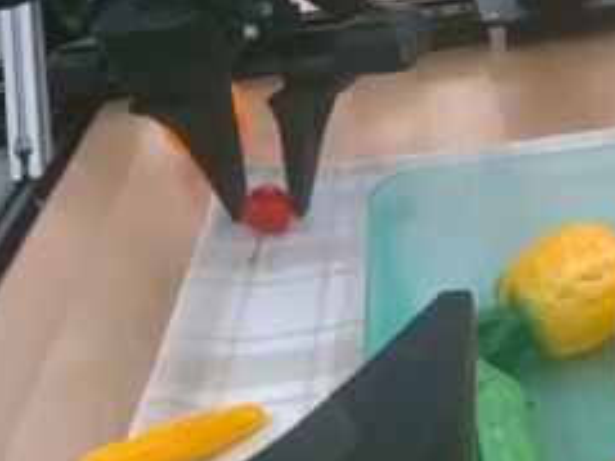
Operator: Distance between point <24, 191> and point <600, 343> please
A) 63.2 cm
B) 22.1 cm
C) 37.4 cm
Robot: C)
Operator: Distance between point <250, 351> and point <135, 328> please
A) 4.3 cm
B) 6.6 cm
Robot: B)
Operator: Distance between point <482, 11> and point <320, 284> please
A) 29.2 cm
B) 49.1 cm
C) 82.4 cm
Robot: A)
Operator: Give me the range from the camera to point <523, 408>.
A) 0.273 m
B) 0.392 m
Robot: A)
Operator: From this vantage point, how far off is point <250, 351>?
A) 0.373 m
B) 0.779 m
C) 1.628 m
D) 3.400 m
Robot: A)
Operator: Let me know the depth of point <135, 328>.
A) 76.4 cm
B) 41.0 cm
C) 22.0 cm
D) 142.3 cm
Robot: B)
